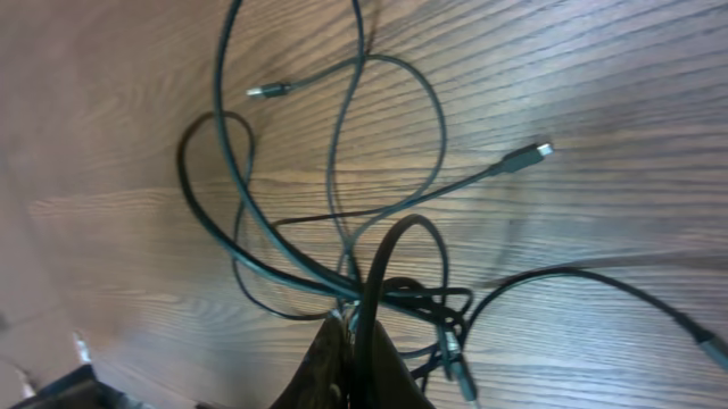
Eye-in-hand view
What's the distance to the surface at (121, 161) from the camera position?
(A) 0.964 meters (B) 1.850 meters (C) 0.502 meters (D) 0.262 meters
C
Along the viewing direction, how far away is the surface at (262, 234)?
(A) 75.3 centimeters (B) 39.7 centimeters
B
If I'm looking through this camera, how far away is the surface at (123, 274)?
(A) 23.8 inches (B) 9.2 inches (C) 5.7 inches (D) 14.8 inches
A
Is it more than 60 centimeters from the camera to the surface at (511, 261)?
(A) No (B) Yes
A
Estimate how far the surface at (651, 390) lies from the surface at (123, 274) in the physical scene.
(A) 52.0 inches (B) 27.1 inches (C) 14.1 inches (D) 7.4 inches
B
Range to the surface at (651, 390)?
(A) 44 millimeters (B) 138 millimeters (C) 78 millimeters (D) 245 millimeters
D
